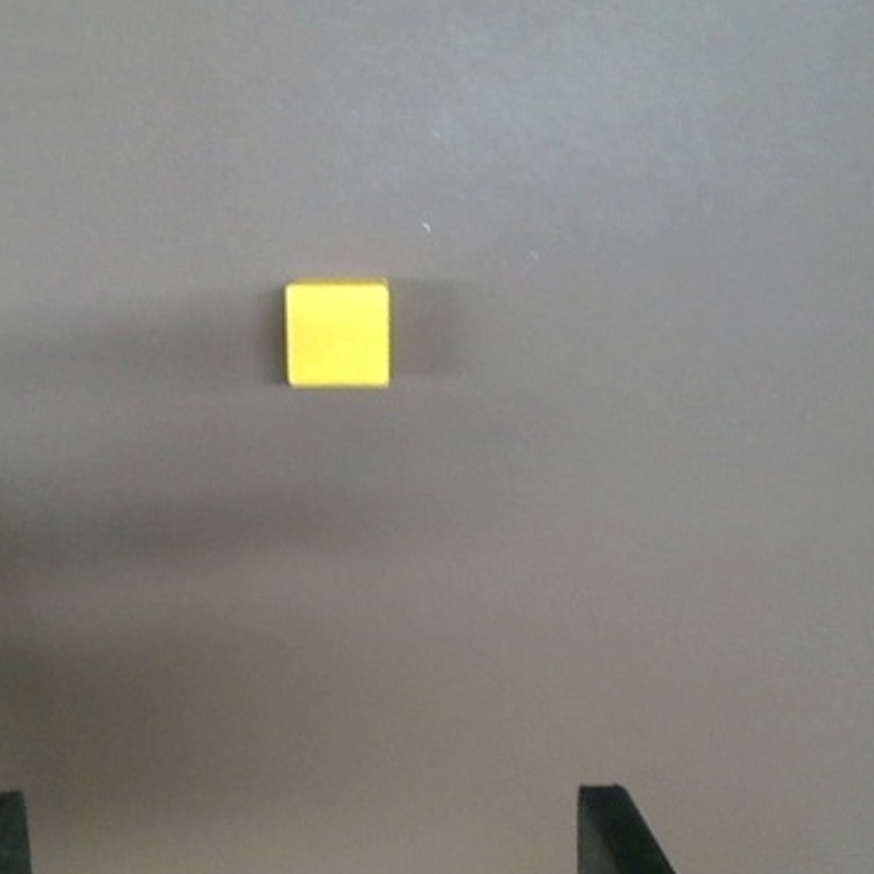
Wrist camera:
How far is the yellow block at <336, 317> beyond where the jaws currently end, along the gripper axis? Approx. 31.8 centimeters.
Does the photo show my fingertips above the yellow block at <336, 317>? No.
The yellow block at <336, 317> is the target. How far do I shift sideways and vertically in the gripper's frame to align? 0.1 centimeters to the left; 9.7 centimeters up.
